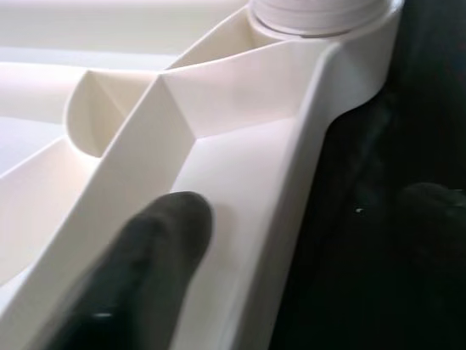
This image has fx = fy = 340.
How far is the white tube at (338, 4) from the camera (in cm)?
12.5
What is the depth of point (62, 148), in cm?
12.2
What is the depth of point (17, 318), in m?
0.079
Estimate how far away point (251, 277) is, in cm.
7.1
